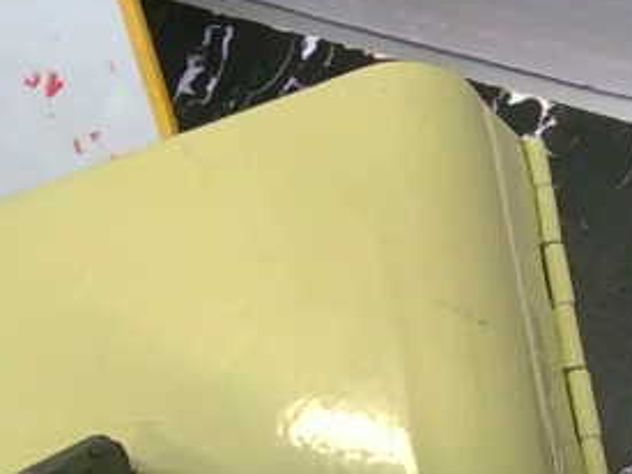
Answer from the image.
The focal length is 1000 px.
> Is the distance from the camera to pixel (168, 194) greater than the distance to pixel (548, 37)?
no
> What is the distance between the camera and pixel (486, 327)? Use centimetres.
14.2 cm
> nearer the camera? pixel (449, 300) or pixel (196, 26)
pixel (449, 300)
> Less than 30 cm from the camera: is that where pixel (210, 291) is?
yes
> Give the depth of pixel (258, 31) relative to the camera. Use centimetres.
47.7 cm
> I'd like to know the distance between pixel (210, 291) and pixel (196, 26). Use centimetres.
34.8 cm
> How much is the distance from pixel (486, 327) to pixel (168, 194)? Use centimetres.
6.2 cm
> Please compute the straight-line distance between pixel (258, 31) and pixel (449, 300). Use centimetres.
35.1 cm
